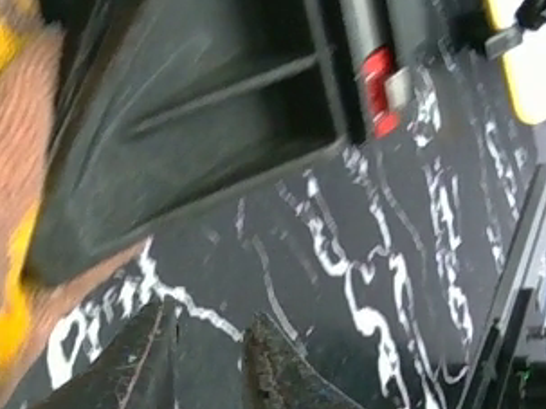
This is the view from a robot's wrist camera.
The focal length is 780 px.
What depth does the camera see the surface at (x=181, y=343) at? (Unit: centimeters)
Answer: 23.1 cm
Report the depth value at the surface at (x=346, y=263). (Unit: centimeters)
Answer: 33.7 cm
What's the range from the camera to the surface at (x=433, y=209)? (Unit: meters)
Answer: 0.441 m
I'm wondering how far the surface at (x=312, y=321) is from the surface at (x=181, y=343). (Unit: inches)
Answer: 3.3 in
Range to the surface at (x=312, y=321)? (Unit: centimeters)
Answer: 30.5 cm
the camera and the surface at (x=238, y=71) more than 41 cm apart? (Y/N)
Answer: N
